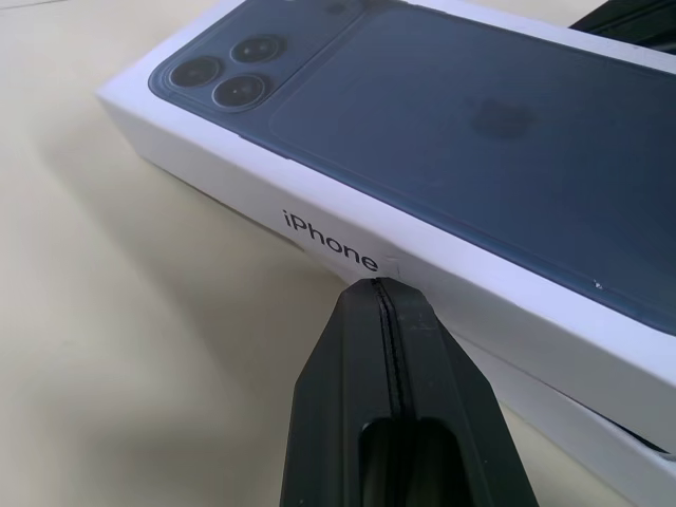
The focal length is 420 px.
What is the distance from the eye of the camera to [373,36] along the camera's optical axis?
0.118m

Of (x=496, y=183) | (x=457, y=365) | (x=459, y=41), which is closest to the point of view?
(x=457, y=365)

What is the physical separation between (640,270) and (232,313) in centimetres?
9.4

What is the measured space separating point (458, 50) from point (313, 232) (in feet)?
0.218

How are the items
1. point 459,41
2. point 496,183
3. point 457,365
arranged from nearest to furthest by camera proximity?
point 457,365, point 496,183, point 459,41

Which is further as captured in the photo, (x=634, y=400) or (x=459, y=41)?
(x=459, y=41)

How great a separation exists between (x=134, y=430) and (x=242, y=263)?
50 mm

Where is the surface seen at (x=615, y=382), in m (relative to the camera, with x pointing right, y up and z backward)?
(0.050, -0.023, -0.074)

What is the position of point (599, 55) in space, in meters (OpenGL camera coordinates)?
(0.070, 0.053, -0.109)

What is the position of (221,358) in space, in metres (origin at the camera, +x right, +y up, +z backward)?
(-0.030, -0.027, -0.107)

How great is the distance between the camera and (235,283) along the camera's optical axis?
0.118 metres

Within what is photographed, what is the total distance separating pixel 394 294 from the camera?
82 mm

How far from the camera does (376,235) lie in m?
0.085

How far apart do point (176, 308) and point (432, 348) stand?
0.245 feet

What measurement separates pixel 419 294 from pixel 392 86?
5.7cm

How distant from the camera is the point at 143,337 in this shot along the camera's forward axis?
108 mm

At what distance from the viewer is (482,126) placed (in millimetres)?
97

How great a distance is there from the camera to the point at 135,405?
9.8 centimetres

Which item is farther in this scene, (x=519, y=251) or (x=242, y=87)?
(x=242, y=87)

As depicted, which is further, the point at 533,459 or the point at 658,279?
the point at 533,459

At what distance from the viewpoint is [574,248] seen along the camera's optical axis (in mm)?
79

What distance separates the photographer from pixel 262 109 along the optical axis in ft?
0.350

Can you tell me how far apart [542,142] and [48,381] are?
12.9cm
